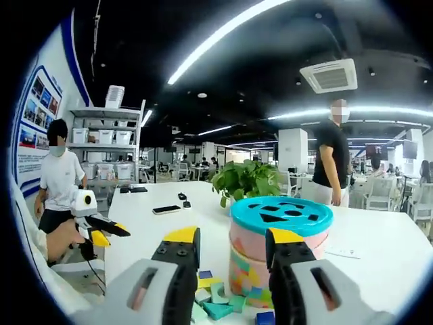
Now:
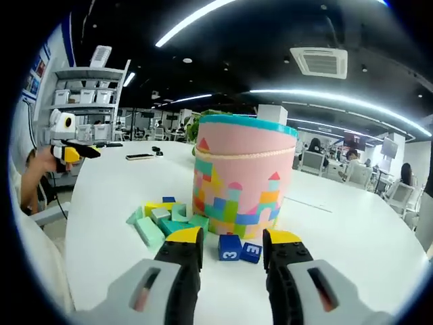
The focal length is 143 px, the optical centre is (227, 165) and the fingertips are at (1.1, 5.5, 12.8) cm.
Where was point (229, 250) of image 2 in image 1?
[264, 322]
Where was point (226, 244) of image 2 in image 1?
[262, 318]
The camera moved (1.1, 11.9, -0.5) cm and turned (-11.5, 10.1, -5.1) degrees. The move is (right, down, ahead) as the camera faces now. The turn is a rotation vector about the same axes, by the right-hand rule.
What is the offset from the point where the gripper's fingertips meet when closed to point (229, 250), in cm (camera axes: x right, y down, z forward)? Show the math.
Same point in image 1: (264, 322)
Lens distortion: too large to triangulate
Estimated depth ~ 16.8 cm
Right of the camera ~ 0.2 cm
Down from the camera ~ 11.5 cm
Offset = (right, down, depth) - fingertips = (0.2, 11.5, 16.8) - (1.1, 5.5, 12.8) = (-0.9, 6.0, 4.0) cm
Between the fingers? no
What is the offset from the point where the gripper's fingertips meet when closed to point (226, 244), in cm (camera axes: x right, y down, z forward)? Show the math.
Same point in image 1: (262, 318)
Lens distortion: too large to triangulate
Estimated depth ~ 17.7 cm
Right of the camera ~ -0.2 cm
Down from the camera ~ 11.0 cm
Offset = (right, down, depth) - fingertips = (-0.2, 11.0, 17.7) - (1.1, 5.5, 12.8) = (-1.3, 5.5, 4.9) cm
Between the fingers? no
